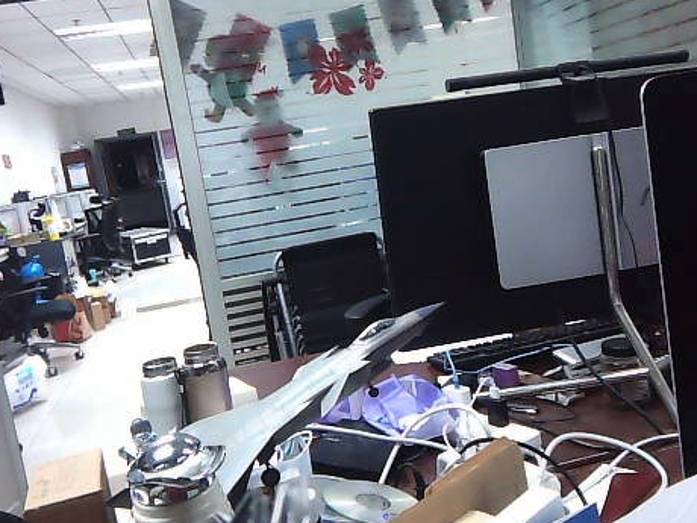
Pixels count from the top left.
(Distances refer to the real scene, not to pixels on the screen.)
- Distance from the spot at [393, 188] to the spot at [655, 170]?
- roughly 53.6 centimeters
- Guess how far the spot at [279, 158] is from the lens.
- roughly 276.1 centimeters
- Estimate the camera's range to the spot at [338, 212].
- roughly 283.3 centimeters
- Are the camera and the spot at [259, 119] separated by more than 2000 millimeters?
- yes
